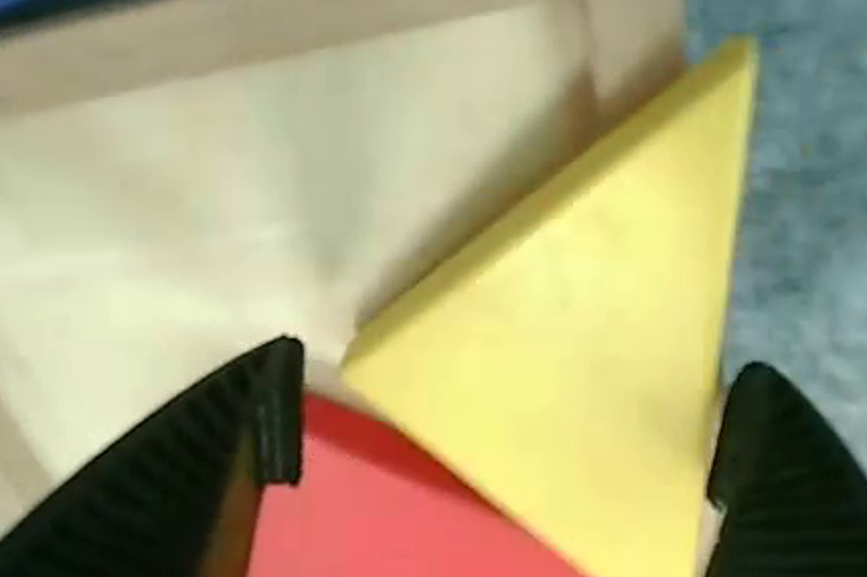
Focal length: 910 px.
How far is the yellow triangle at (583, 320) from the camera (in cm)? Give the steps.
Physical size ≈ 3.8 cm
Opposite edges: (399, 298), (720, 337)
Size in pixels = sqrt((720 - 399)^2 + (337 - 298)^2) = 323 px
Distance = focal length * physical size / size in pixels = 910 * 3.8 / 323 = 10.7 cm
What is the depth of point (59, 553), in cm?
8.3
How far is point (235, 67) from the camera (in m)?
0.104
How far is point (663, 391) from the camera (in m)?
0.109
